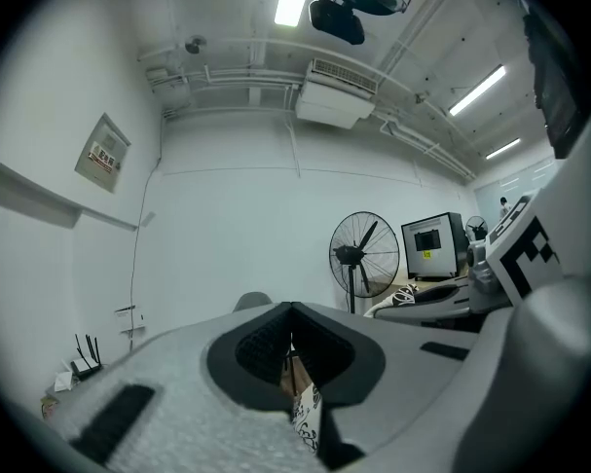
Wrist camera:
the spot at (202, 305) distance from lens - 1.3 m
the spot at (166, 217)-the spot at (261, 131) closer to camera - The spot at (166, 217)
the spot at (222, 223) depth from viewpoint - 1.5 m
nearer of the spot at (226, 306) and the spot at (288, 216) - The spot at (226, 306)
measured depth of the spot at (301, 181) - 1.8 m
